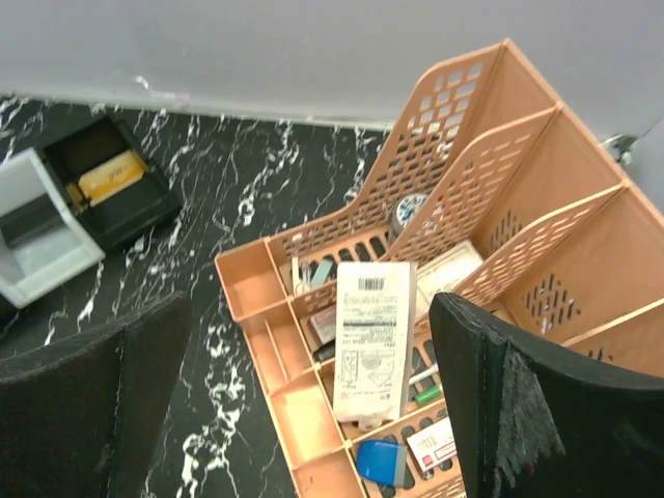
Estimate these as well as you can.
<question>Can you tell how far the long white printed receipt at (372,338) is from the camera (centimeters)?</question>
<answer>42.0</answer>
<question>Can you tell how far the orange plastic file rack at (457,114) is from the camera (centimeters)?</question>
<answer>41.3</answer>
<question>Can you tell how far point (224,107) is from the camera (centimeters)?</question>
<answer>68.7</answer>
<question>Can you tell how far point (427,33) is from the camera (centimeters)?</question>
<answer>53.4</answer>
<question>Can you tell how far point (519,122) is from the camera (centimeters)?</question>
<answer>31.8</answer>
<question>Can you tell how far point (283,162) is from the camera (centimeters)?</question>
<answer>64.2</answer>
